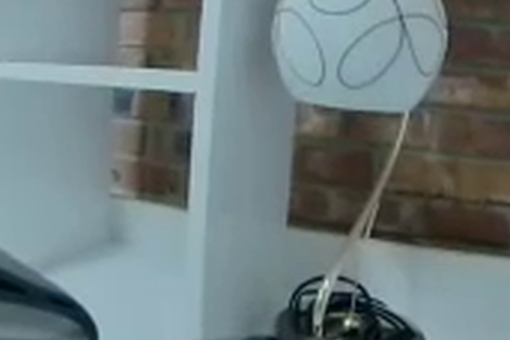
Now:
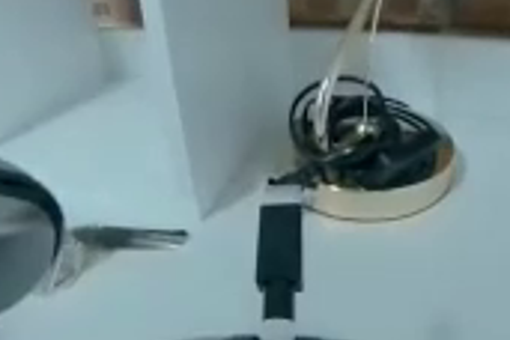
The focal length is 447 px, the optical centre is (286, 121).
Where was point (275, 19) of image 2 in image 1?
[278, 216]
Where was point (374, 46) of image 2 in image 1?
[362, 251]
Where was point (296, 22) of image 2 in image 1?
[292, 220]
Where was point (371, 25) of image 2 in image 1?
[365, 234]
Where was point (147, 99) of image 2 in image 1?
[147, 269]
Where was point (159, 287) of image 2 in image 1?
out of view
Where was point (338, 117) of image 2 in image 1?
[329, 310]
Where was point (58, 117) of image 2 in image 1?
[62, 269]
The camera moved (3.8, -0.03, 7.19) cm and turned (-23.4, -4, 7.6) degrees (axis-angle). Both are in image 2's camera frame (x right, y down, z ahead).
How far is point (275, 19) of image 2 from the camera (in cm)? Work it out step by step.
Match in image 1: (278, 216)
Lens distortion: small
Corrected for the turn = (278, 216) rotated by (23.4, 4, -7.6) degrees = (310, 29)
Parallax in x = 310 - 275 = 35 px
Pixels from centre = 310 - 286 = 24 px
Depth = (focal length * move right - pixels from centre * move ahead) / parallax = (447 * 3.8 - 24 * 7.19) / 35 = (1698.6 - 172.56) / 35 = 1526.04 / 35 = 43.6 cm
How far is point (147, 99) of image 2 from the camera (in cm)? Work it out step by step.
Match in image 1: (147, 269)
Lens distortion: too large to triangulate
Depth: about 51.8 cm
